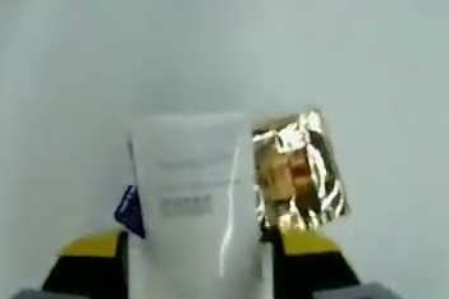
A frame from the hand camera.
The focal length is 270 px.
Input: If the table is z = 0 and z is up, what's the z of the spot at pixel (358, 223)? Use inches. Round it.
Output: 0
